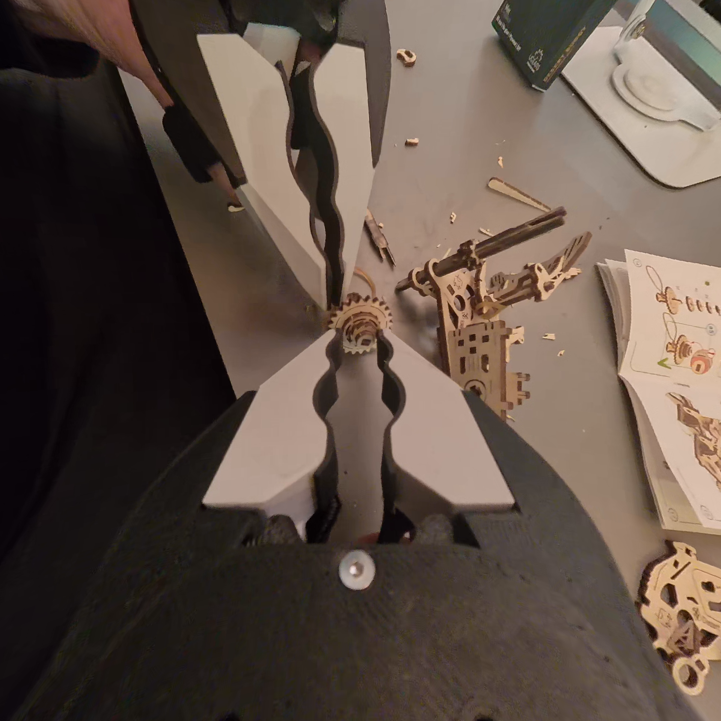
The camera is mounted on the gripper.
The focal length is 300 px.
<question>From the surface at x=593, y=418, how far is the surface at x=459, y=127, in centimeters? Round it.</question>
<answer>Straight-line distance, the surface at x=593, y=418 to the surface at x=459, y=127: 25 cm.</answer>
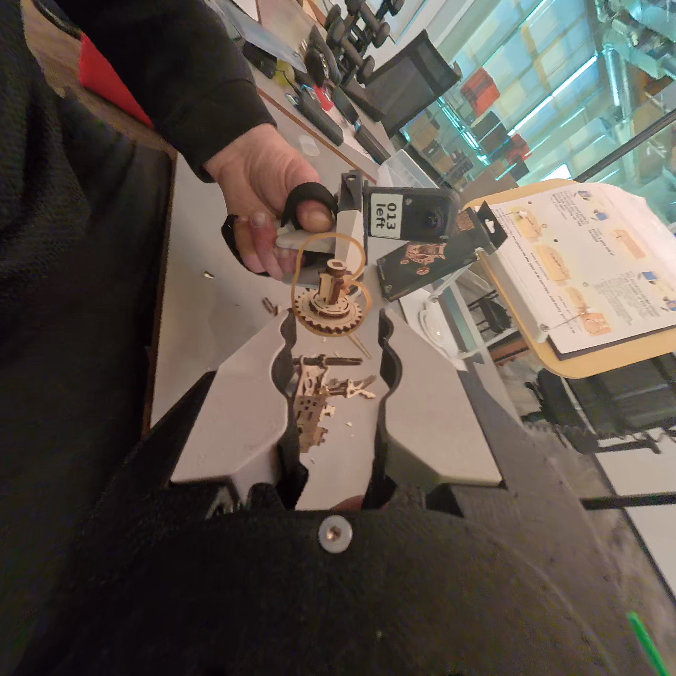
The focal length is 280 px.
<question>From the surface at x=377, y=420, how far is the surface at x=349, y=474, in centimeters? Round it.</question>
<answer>Straight-line distance, the surface at x=377, y=420 to the surface at x=349, y=474: 8 cm.</answer>
